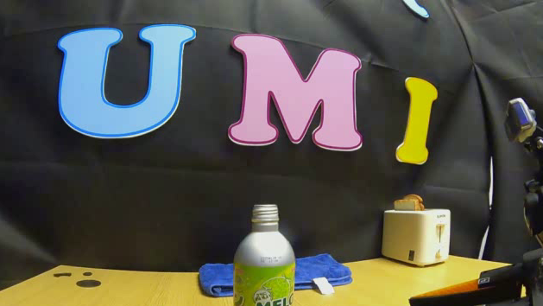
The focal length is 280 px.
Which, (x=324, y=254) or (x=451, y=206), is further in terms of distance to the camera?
(x=451, y=206)

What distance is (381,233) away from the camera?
2.322 ft

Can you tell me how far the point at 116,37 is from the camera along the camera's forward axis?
0.49 metres

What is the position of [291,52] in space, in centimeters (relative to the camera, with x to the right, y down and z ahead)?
(5.7, -27.5, 62.9)

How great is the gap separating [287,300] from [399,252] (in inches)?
22.46

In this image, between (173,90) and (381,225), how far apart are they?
65.5cm

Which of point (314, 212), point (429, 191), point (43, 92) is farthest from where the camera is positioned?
point (429, 191)

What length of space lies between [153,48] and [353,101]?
1.597 ft

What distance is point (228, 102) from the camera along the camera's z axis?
56.7 centimetres

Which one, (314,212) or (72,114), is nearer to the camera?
(72,114)

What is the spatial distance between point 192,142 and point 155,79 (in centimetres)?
16.8

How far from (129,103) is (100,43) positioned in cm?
18.6

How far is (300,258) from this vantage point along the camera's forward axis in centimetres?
62.7

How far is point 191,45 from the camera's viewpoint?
0.55 m

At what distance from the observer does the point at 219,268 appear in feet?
1.70

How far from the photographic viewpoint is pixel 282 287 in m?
0.21

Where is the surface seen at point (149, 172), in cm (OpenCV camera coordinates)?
(-24.0, 4.0, 50.8)

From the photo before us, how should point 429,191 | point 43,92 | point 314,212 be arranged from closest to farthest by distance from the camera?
1. point 43,92
2. point 314,212
3. point 429,191

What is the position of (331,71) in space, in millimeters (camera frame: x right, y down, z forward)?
(156, -232, 655)

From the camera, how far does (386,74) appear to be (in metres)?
0.73

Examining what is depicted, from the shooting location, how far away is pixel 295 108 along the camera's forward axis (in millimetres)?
612

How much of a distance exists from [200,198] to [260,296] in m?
0.36

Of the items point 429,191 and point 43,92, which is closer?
point 43,92
